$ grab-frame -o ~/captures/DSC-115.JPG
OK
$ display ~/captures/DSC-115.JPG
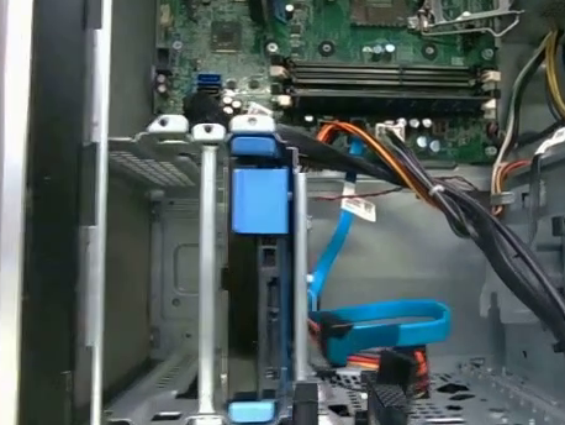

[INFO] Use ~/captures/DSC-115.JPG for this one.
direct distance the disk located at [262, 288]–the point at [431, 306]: 75 mm
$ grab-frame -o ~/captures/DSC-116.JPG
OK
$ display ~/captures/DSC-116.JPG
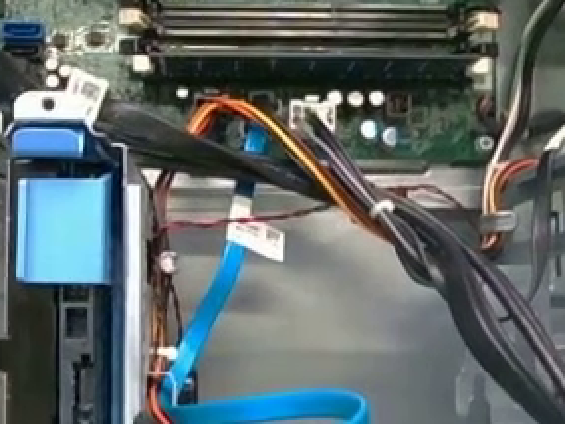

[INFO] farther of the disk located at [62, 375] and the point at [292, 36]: the point at [292, 36]
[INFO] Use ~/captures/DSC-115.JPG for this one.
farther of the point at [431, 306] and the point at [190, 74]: the point at [190, 74]
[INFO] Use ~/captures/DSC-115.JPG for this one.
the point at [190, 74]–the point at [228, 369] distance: 223 mm
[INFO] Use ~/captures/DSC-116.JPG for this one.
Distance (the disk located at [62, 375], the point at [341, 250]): 189 mm
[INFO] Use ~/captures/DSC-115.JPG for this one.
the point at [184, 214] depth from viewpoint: 354 mm
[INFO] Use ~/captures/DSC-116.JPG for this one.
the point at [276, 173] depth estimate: 291 mm
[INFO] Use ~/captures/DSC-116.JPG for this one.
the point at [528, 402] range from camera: 233 mm
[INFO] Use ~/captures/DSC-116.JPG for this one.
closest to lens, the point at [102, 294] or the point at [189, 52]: the point at [102, 294]
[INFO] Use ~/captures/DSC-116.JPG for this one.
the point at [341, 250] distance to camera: 362 mm
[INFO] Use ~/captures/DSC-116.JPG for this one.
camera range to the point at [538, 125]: 365 mm
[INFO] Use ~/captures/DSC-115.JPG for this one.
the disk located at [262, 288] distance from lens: 201 mm
